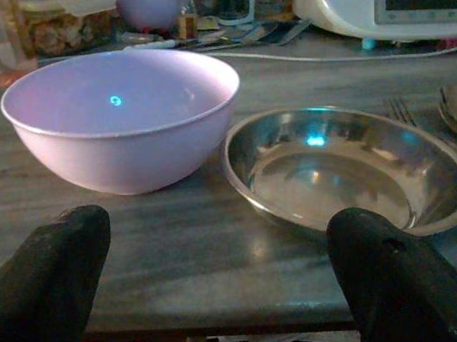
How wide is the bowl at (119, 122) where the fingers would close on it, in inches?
Maybe 4.7 inches.
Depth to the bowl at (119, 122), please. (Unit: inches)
About 10.7 inches from the camera.
